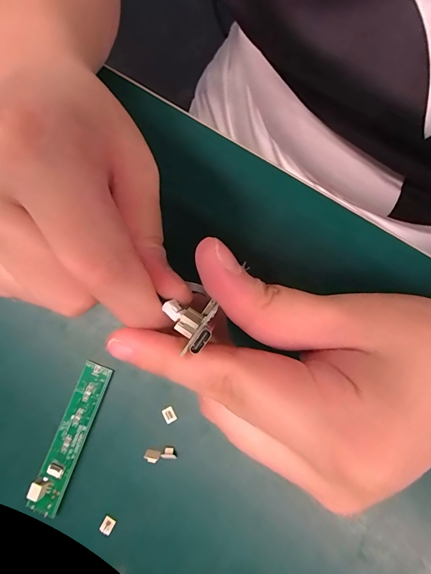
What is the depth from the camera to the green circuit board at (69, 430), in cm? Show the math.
Edges: (97, 364), (37, 513)
True span across the line of sight ≈ 9.2 cm
Span in pixels = sqrt((97 - 37)^2 + (513 - 364)^2) = 161 px
Focal length ≈ 340 px
Distance from the camera = focal length * true span / span in pixels = 340 * 9.2 / 161 = 19.4 cm
